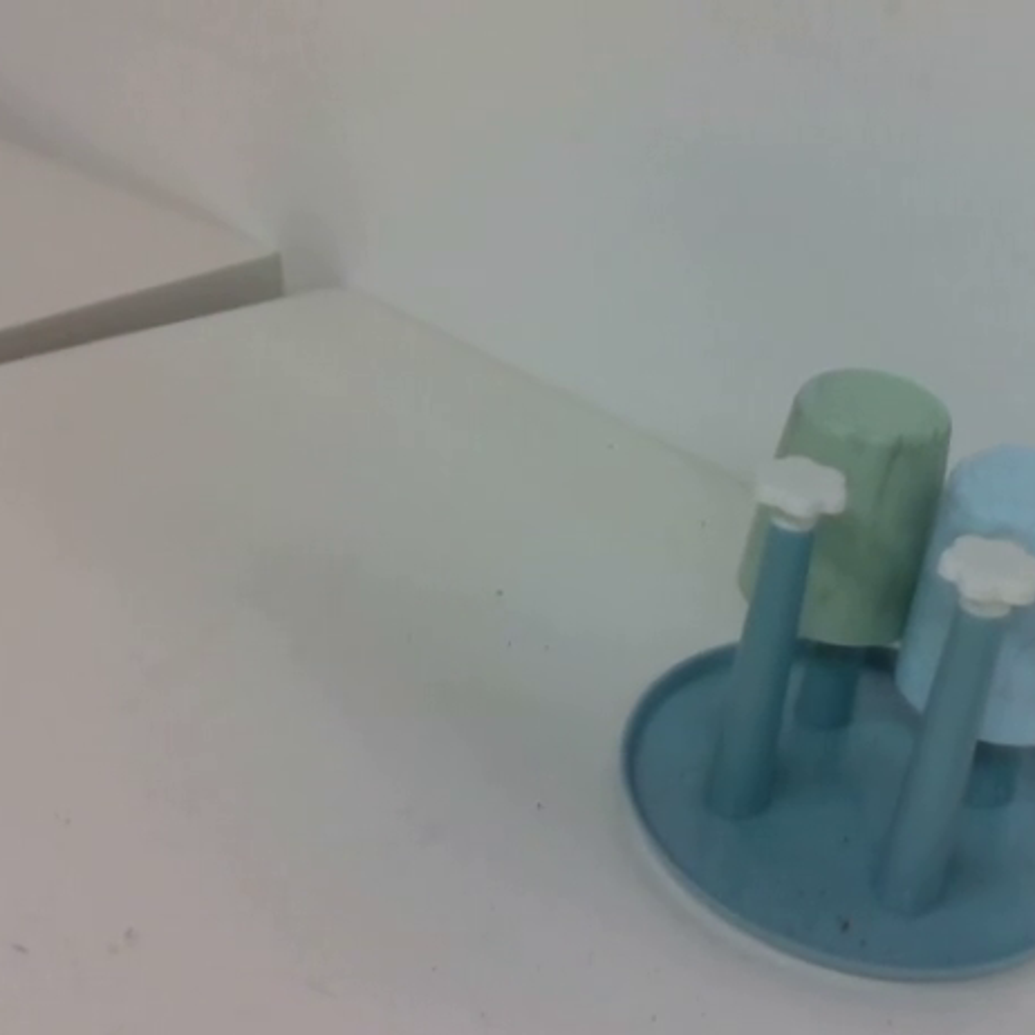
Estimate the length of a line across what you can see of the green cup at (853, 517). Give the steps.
Physical size: about 9.3 cm
Endpoints: (835, 644), (874, 372)
Size in the image = sqrt((874 - 835)^2 + (644 - 372)^2) = 275 px
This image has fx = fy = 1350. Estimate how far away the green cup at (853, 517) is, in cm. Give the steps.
Depth = focal length * physical size / size in the image = 1350 * 9.3 / 275 = 45.7 cm
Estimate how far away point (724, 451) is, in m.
0.699
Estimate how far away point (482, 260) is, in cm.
75.0
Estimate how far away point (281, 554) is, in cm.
58.6
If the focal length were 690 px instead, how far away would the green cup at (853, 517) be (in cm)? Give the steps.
Depth = focal length * physical size / size in the image = 690 * 9.3 / 275 = 23.3 cm
